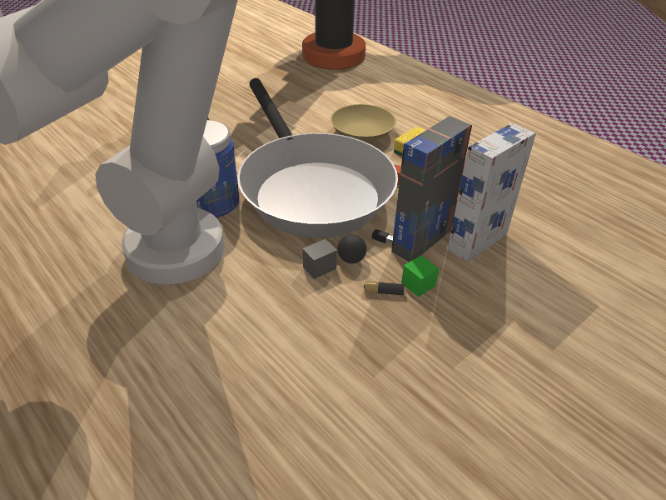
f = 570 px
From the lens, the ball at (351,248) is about 0.745 m away.
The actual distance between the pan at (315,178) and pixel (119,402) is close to 0.461 m.
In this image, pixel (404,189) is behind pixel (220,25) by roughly 0.204 m.
